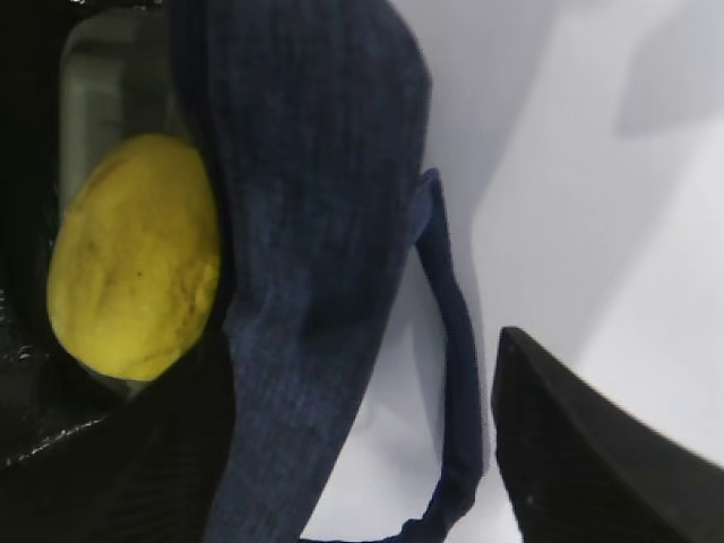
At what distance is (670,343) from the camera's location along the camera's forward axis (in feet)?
0.645

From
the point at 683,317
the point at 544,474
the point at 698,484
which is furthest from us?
the point at 683,317

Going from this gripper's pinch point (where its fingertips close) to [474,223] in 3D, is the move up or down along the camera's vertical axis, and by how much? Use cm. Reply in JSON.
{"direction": "up", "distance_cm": 3.6}

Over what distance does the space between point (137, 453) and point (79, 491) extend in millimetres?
10

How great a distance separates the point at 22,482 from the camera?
7.0 centimetres

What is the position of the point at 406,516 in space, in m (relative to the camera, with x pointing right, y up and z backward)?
(0.019, -0.118, -0.248)

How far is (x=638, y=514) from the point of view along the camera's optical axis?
0.062 m

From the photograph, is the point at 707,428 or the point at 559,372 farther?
the point at 707,428

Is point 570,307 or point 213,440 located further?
point 570,307

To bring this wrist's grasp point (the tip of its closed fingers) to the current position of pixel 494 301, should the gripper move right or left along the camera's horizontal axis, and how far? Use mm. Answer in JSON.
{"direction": "right", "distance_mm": 52}

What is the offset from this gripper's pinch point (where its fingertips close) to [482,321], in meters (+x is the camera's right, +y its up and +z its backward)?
(0.048, -0.003, -0.100)

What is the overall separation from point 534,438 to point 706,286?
13.0 cm

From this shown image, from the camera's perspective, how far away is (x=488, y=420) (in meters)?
0.226

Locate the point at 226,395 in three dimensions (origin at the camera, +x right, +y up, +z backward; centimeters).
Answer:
(-2.8, -3.0, -11.5)

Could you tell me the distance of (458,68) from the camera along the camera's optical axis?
0.213 meters

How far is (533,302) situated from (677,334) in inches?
1.92

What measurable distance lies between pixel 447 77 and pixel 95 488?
0.187 meters

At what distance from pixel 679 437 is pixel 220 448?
0.553 feet

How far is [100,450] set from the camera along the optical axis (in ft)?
0.253

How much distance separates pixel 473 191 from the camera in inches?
8.53

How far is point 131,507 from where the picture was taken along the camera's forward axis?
0.073m

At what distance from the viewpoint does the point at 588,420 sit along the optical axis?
83 mm

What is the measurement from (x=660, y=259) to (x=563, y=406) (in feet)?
0.428

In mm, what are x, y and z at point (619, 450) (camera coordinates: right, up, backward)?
(34, -27, -75)

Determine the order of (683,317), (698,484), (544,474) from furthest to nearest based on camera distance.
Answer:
(683,317) > (544,474) > (698,484)

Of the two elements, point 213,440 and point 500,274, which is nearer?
point 213,440

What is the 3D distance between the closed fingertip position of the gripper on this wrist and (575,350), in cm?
11.9
